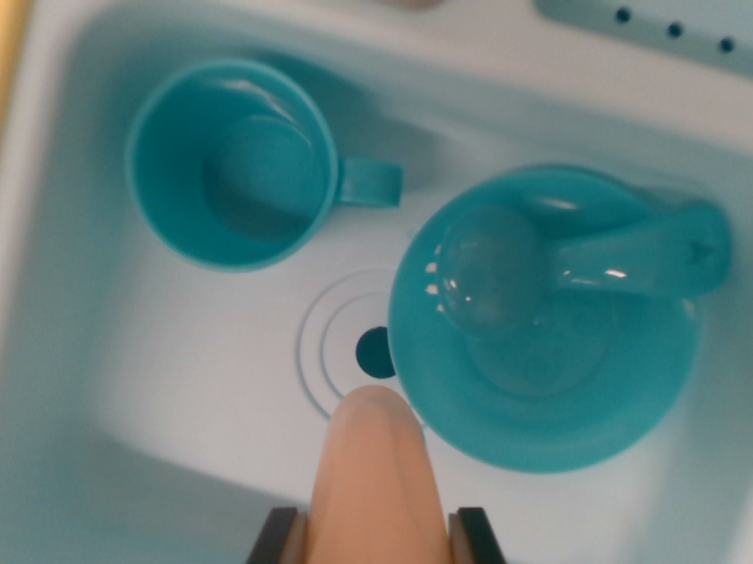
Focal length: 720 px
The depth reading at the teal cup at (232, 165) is 24.0 centimetres.
